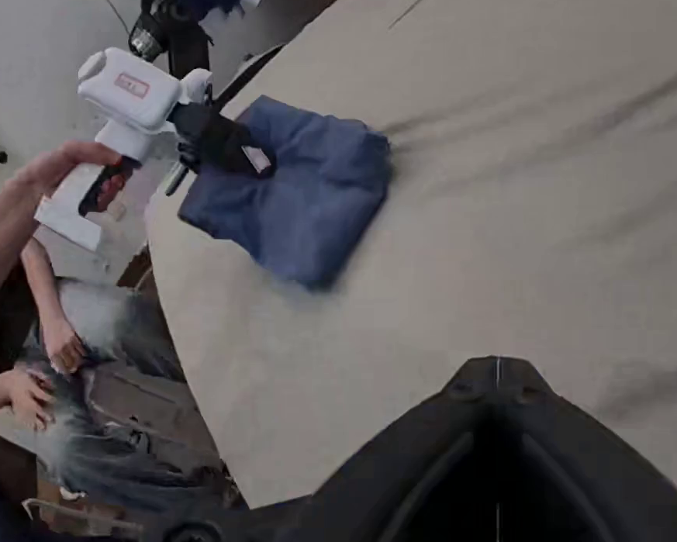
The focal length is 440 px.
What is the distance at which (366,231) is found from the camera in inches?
15.52

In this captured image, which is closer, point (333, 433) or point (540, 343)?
point (540, 343)

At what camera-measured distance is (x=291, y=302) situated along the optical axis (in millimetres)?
416

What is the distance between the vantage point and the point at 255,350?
41.8 centimetres

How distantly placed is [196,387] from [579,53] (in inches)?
19.81

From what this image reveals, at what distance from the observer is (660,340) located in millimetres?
186

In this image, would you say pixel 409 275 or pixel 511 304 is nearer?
pixel 511 304

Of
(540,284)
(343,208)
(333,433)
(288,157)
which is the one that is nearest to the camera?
(540,284)

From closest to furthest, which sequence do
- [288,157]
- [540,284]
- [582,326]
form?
[582,326]
[540,284]
[288,157]

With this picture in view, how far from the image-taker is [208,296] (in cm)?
53.1

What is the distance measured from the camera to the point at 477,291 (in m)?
0.284

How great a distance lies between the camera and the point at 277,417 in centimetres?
35.7

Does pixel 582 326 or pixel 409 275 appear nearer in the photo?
pixel 582 326

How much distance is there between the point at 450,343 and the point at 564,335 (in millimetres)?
77

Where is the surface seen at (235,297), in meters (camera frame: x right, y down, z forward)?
(-0.114, 0.031, 0.489)

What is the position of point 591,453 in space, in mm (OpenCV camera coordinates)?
(41, 34, 65)

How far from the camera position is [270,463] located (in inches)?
13.34

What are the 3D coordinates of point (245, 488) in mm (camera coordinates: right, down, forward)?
(-86, 176, 343)

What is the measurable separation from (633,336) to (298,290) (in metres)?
0.292

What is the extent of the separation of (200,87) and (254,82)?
1.841 ft

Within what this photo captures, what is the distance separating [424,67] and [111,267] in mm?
2205

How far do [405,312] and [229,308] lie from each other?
0.237 m

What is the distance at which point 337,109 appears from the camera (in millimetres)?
573
